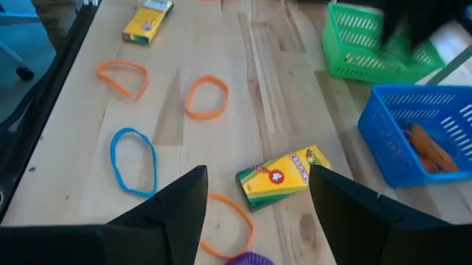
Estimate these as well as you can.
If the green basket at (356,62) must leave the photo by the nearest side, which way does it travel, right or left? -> right
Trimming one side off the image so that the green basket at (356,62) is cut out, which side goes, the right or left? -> right
